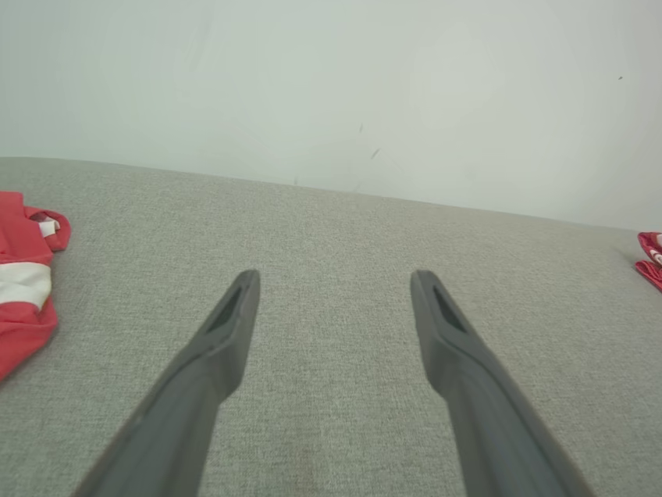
pixel (x=449, y=32) distance from viewpoint (centimetres) = 52
pixel (x=649, y=320) depth (from camera) (centimetres) = 32
pixel (x=1, y=7) observed depth (centimetres) = 42
dist pixel (x=40, y=95) to pixel (x=661, y=119) (centimetres) = 97
